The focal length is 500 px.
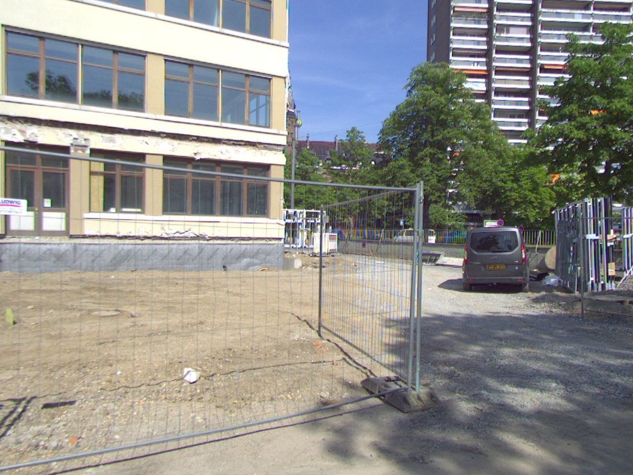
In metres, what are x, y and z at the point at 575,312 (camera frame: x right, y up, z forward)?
(5.39, -1.49, 10.21)

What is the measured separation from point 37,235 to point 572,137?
23.6m

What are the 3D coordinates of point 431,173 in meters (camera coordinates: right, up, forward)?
(7.54, 4.03, 32.37)

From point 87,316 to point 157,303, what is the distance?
6.48 ft

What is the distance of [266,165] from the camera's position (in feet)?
80.5

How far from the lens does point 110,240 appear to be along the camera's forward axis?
832 inches

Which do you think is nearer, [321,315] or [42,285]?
[321,315]

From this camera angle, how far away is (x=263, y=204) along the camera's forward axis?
2447cm

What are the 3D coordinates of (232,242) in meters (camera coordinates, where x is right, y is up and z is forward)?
(-3.95, -0.20, 23.57)

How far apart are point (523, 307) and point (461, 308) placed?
4.61 feet

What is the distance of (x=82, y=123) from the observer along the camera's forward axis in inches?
809

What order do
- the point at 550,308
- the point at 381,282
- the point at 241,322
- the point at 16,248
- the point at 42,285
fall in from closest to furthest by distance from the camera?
the point at 241,322
the point at 550,308
the point at 42,285
the point at 381,282
the point at 16,248

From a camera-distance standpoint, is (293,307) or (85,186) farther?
(85,186)

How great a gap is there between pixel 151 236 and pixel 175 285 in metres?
9.33

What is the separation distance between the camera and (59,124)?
2019cm

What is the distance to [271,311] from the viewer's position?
9.63 metres

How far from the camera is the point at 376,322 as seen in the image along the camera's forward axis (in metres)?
8.90

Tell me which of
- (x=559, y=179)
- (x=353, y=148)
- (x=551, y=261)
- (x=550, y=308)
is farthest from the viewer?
(x=559, y=179)

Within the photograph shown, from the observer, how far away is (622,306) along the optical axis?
9780 mm

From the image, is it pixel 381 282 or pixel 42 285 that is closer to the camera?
pixel 42 285

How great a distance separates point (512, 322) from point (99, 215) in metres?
17.4

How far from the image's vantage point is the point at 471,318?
9.56m

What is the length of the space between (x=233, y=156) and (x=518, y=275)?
47.7 feet
